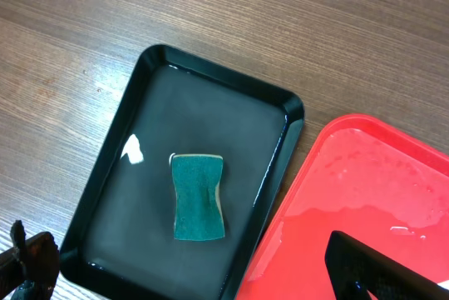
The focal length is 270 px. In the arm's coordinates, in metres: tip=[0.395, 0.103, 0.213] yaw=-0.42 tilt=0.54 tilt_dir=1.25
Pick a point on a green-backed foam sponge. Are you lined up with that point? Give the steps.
Green-backed foam sponge: pixel (196, 167)
Spot straight below the gripper: (201, 197)
Error right in the image ≈ -0.005 m
Error up in the image ≈ 0.031 m
Image right, in the arm's axes = (cos(yaw), sin(yaw)) = (cos(-0.42), sin(-0.42)) = (0.913, -0.408)
Image up, in the arm's axes = (-sin(yaw), cos(yaw)) = (0.408, 0.913)
Move = error right · image right + error up · image up = -0.005 · (0.913, -0.408) + 0.031 · (0.408, 0.913) = (0.008, 0.030) m
Goal = tip + move = (0.395, 0.103) + (0.008, 0.030) = (0.403, 0.133) m
Distance to move = √(0.008² + 0.030²) = 0.031 m
Lined up (within 0.02 m)? 0.031 ≥ 0.02, so no
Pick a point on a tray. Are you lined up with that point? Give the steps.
Tray: pixel (196, 108)
Spot straight below the gripper: (201, 197)
Error right in the image ≈ -0.006 m
Error up in the image ≈ 0.100 m
Image right, in the arm's axes = (cos(yaw), sin(yaw)) = (cos(-0.42), sin(-0.42)) = (0.913, -0.408)
Image up, in the arm's axes = (-sin(yaw), cos(yaw)) = (0.408, 0.913)
Move = error right · image right + error up · image up = -0.006 · (0.913, -0.408) + 0.100 · (0.408, 0.913) = (0.035, 0.094) m
Goal = tip + move = (0.395, 0.103) + (0.035, 0.094) = (0.430, 0.197) m
Distance to move = √(0.035² + 0.094²) = 0.100 m
Lined up (within 0.02 m)? 0.100 ≥ 0.02, so no
